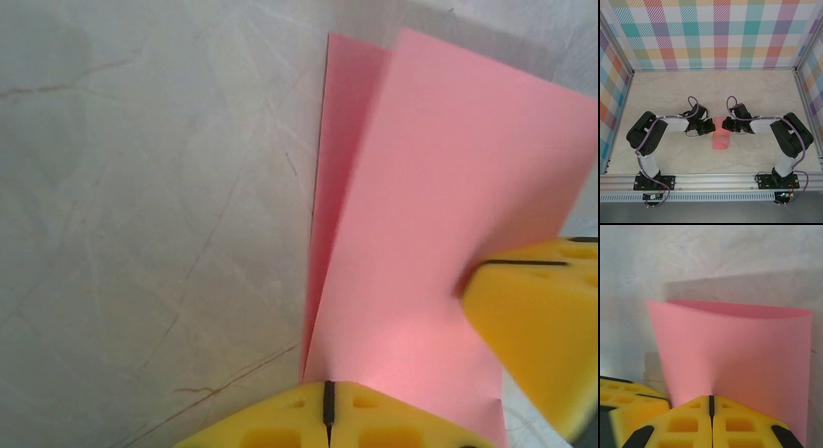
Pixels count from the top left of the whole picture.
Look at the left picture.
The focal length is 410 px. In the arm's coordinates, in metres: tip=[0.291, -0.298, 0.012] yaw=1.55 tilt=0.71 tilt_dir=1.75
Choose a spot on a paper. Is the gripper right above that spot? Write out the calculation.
Paper: at (445, 207)
Where the gripper would land: (324, 400)
Gap right in the picture ~ 0.038 m
Gap up in the picture ~ 0.040 m
Picture right, in the arm's axes = (cos(yaw), sin(yaw)) = (cos(1.55), sin(1.55)) = (0.021, 1.000)
Picture up, in the arm's axes = (-sin(yaw), cos(yaw)) = (-1.000, 0.021)
Move = gap right * picture right + gap up * picture up = 0.038 * (0.021, 1.000) + 0.040 * (-1.000, 0.021) = (-0.039, 0.039) m
Goal = tip + move = (0.291, -0.298) + (-0.039, 0.039) = (0.252, -0.259) m
Distance to move = sqrt((-0.039)**2 + 0.039**2) = 0.055 m
Lined up (within 0.02 m)? 0.055 >= 0.02, so no
